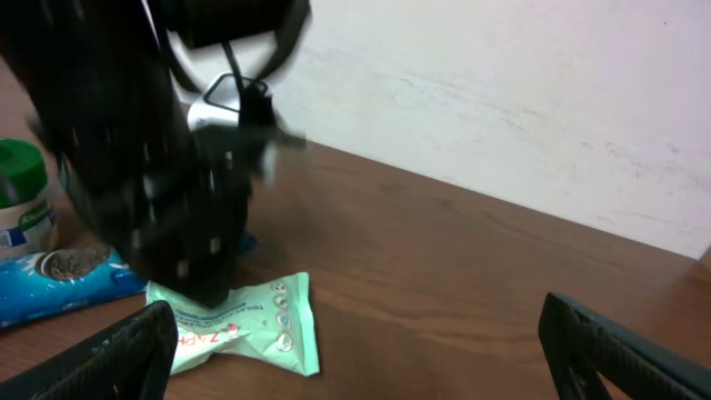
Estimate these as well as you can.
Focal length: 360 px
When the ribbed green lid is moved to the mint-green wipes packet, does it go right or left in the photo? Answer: right
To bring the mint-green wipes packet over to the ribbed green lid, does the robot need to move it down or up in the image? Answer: up
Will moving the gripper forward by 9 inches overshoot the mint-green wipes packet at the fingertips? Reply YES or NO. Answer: YES
